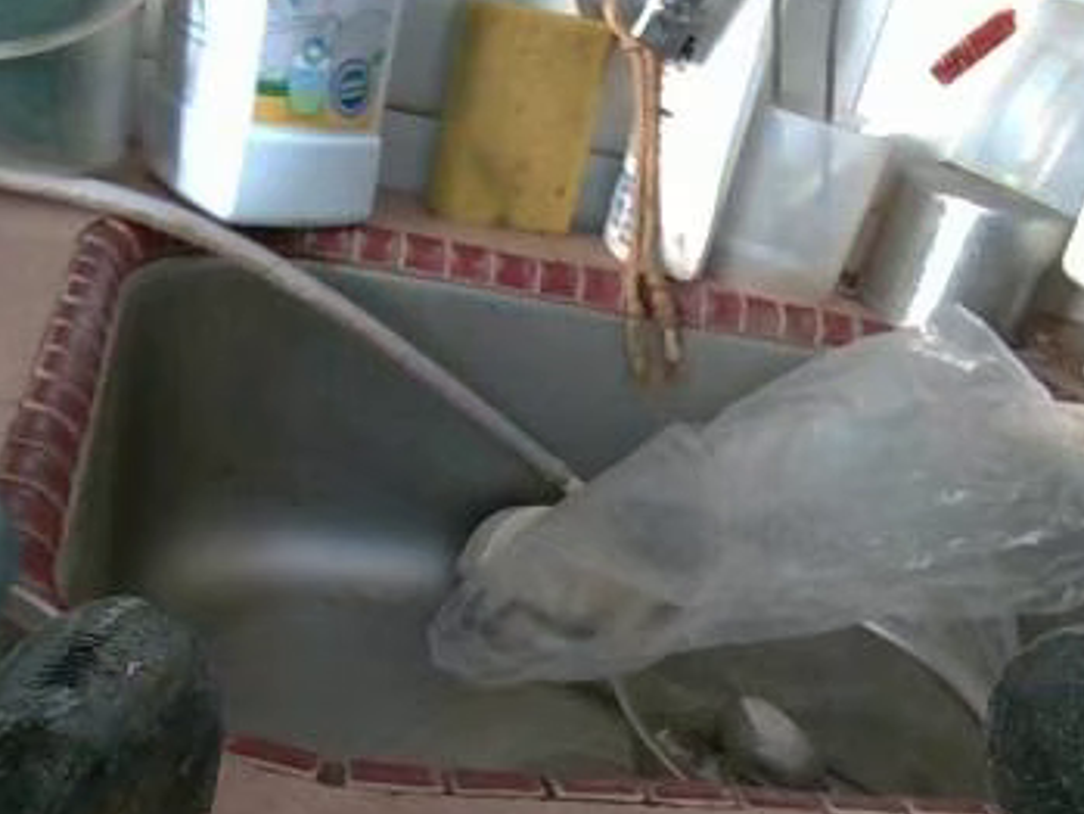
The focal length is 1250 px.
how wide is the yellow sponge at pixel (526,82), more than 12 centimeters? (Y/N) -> N.
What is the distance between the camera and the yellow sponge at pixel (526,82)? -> 52.7 centimeters.
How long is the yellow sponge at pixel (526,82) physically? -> 8.9 centimeters.
